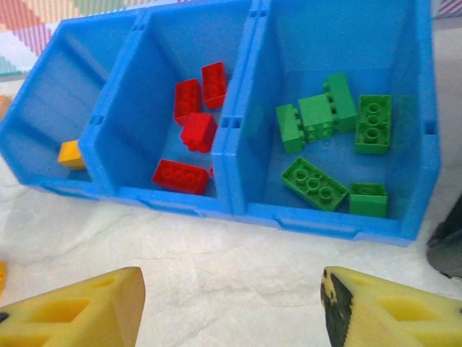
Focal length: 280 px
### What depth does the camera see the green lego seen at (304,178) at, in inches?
About 11.7 in from the camera.

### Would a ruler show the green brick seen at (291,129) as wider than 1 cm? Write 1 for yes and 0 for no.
1

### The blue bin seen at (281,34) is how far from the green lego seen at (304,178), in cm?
Close to 18.1 cm.

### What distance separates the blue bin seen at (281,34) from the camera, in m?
Roughly 0.343 m from the viewpoint.

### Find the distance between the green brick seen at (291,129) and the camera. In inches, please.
That's 12.4 in.

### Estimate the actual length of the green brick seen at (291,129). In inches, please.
It's about 2.2 in long.

